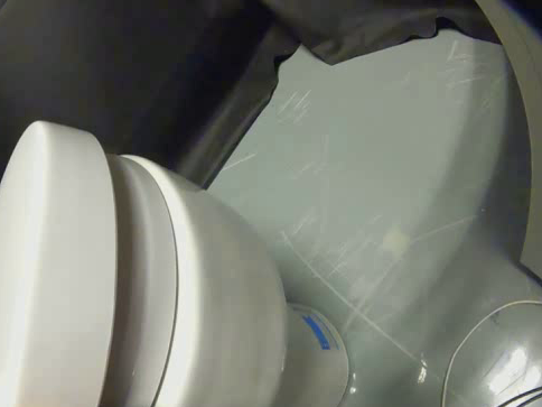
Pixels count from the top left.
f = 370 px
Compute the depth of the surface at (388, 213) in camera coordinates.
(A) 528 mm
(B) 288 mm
A
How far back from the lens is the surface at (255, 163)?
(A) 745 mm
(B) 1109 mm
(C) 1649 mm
A
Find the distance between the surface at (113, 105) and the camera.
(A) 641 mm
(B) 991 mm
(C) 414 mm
A
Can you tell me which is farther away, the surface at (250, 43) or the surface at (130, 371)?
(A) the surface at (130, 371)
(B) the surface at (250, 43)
B
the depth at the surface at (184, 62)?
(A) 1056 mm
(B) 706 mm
B
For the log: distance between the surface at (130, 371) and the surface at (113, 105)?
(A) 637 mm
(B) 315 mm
A
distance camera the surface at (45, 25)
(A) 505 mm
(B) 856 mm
A
